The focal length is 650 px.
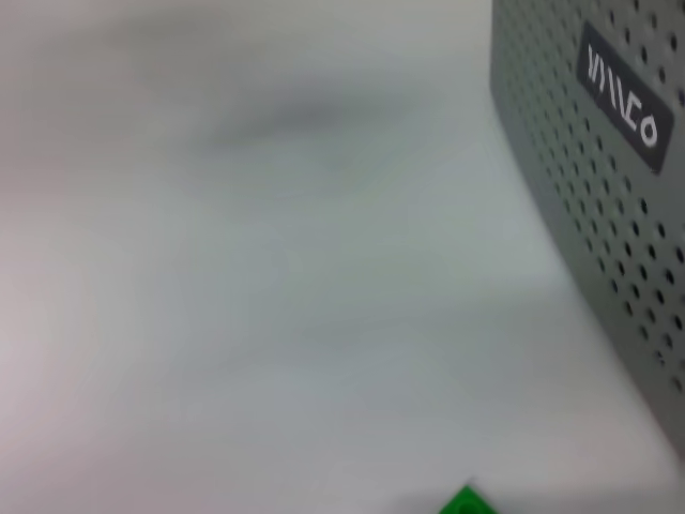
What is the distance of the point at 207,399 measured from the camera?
27.0cm

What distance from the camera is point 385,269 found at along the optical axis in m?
0.301

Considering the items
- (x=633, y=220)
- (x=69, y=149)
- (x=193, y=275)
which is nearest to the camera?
(x=633, y=220)

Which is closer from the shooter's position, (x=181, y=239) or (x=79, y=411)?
(x=79, y=411)

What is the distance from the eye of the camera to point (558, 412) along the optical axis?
24.9 centimetres

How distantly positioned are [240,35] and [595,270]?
29.7cm

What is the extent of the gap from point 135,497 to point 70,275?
0.125 m

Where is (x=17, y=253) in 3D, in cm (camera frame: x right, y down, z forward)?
(-17.0, -0.4, 33.6)

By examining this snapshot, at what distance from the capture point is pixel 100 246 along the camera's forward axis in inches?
13.08

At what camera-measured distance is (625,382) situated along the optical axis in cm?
25.3

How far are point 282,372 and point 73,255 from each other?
0.440ft

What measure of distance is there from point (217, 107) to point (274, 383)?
0.194 m

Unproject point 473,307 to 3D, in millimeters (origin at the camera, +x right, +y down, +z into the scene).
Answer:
(54, 21, 283)

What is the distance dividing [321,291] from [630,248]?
135 millimetres

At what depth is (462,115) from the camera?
14.19 inches

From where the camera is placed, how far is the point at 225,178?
353 mm

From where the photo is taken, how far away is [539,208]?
11.71 inches

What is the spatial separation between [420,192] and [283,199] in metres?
0.071

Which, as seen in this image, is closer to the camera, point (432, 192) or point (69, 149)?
point (432, 192)

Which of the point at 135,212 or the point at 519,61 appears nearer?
the point at 519,61

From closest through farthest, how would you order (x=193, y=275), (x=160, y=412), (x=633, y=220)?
(x=633, y=220) → (x=160, y=412) → (x=193, y=275)

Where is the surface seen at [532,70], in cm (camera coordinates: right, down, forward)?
(7.7, -8.0, 27.3)

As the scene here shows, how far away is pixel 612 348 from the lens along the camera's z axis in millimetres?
262
